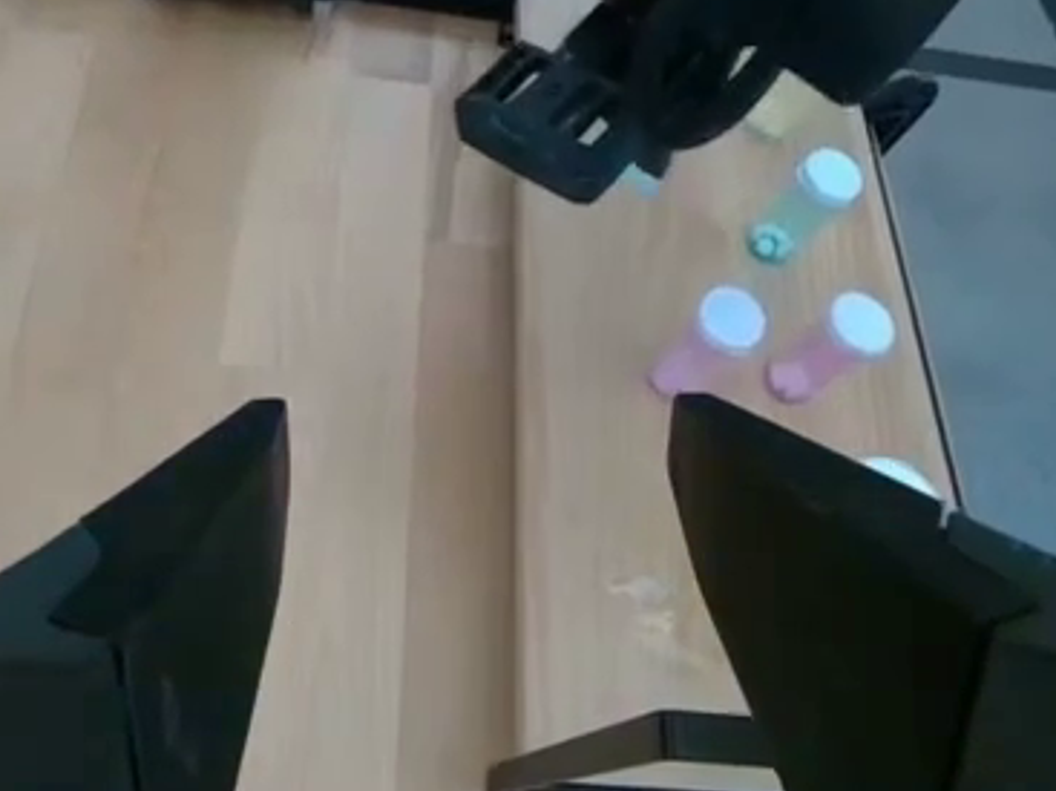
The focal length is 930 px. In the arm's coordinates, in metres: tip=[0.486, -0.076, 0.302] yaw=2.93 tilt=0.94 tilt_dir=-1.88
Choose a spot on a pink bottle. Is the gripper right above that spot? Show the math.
Pink bottle: at (850, 340)
Where the gripper would land: (324, 741)
Gap right in the picture ≈ 0.193 m
Gap up in the picture ≈ 0.136 m
Picture right, in the arm's axes = (cos(yaw), sin(yaw)) = (cos(2.93), sin(2.93)) = (-0.978, 0.210)
Picture up, in the arm's axes = (-sin(yaw), cos(yaw)) = (-0.210, -0.978)
Move = gap right × picture right + gap up × picture up = 0.193 × (-0.978, 0.210) + 0.136 × (-0.210, -0.978) = (-0.217, -0.092) m
Goal = tip + move = (0.486, -0.076) + (-0.217, -0.092) = (0.269, -0.168) m
Length of the move = √((-0.217)² + (-0.092)²) = 0.236 m
Lined up (within 0.02 m)? 0.236 ≥ 0.02, so no
